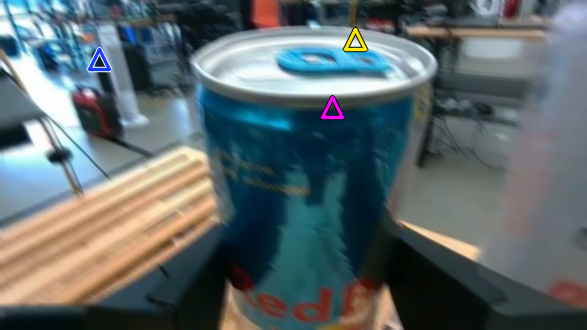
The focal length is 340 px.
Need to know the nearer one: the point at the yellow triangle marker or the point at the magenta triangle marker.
the point at the magenta triangle marker
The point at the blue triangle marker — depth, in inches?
133.8 inches
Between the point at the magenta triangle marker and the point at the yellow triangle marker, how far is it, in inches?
1.6 inches
